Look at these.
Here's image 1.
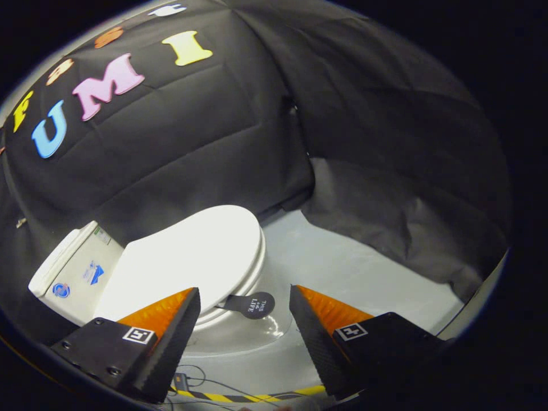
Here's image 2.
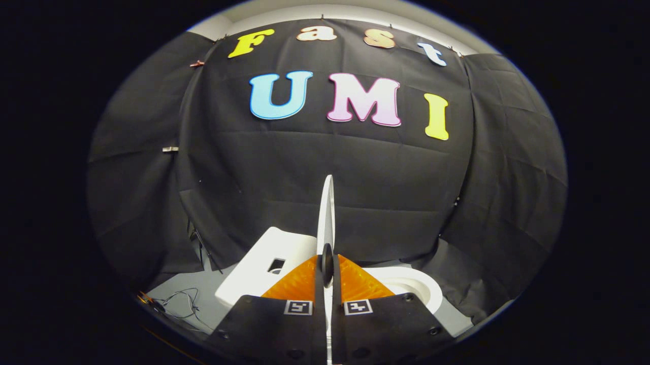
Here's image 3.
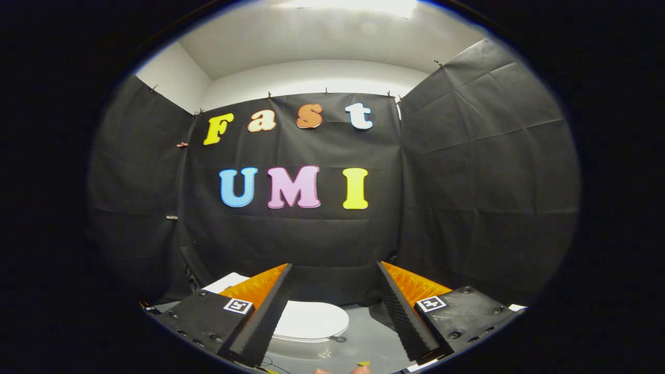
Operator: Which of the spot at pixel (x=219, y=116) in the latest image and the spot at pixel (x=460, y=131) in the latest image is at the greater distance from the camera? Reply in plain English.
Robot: The spot at pixel (x=219, y=116) in the latest image.
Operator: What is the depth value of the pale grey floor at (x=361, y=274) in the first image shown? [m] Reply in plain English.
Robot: About 0.525 m.
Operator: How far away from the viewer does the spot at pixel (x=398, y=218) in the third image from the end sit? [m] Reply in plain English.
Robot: About 0.598 m.
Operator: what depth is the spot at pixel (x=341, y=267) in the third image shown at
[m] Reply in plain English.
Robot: Roughly 1.093 m from the viewpoint.
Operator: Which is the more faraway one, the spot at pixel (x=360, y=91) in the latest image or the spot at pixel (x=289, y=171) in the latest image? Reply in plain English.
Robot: The spot at pixel (x=360, y=91) in the latest image is further.
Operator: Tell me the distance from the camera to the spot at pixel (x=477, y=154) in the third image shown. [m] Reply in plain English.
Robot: Maybe 0.569 m.
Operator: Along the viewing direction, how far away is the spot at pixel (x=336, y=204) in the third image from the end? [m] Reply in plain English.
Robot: 0.864 m from the camera.
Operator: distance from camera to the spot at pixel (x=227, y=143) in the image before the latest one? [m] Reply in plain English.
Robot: 0.789 m.
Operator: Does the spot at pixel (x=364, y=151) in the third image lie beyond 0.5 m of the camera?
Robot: Yes.
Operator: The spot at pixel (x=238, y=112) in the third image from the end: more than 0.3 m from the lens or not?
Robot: Yes.
